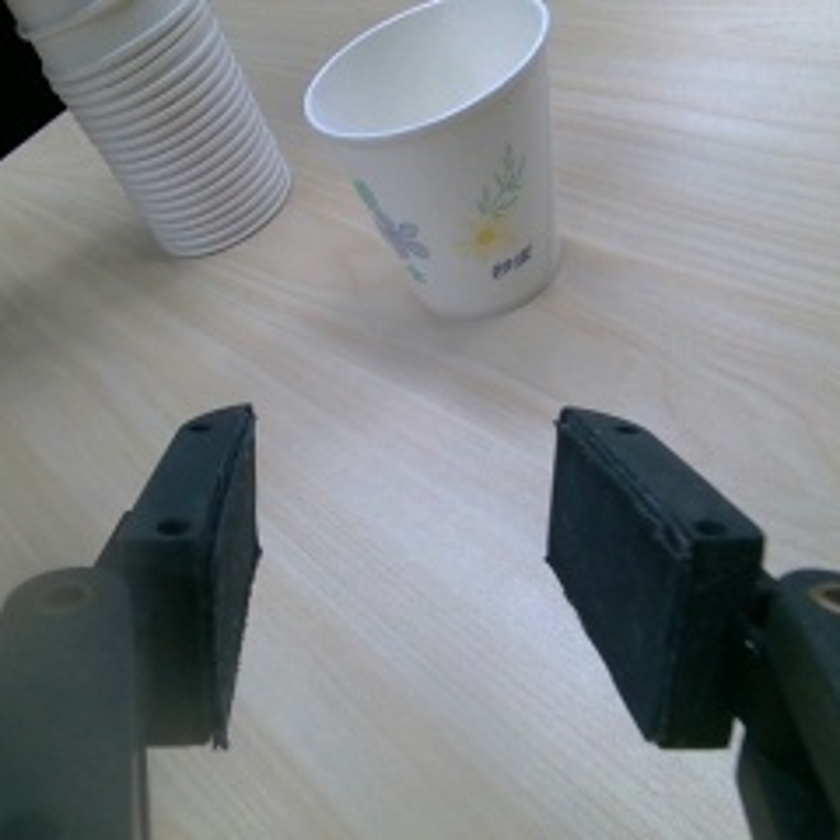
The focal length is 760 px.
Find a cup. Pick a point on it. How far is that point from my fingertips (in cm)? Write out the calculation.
Where the fingertips would meet: at (397, 478), depth ≈ 11.2 cm
Cup: at (428, 96), depth ≈ 25.1 cm
Ahead = object depth − fingertip depth = 25.1 − 11.2 = 13.9 cm
Right of the fingertips ≈ 2.2 cm
Down from the fingertips ≈ -11.6 cm
Straight-line distance = √(ahead² + right² + down²) = √(13.9² + 2.2² + (-11.6)²) = 18.2 cm
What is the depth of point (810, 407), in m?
0.193
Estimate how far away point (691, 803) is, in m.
0.151
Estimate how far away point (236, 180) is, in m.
0.330
